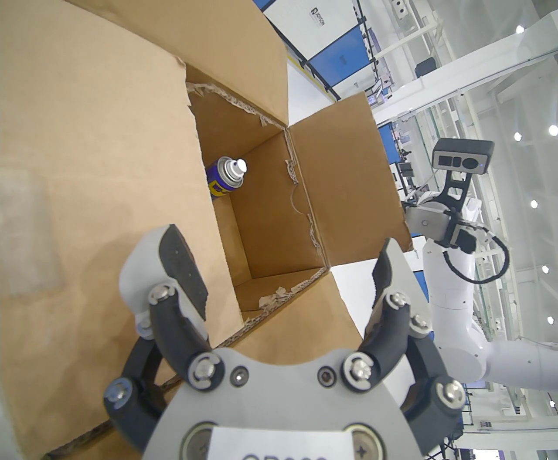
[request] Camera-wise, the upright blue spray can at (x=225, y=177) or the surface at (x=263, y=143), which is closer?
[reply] upright blue spray can at (x=225, y=177)
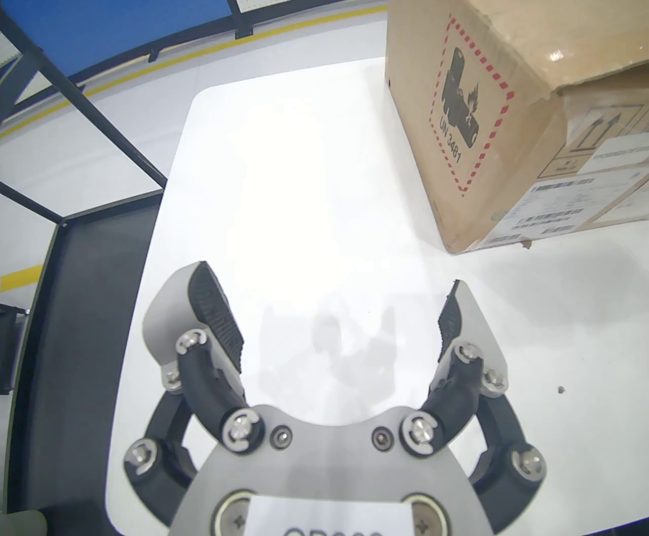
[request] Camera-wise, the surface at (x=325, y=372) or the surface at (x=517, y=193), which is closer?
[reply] surface at (x=517, y=193)
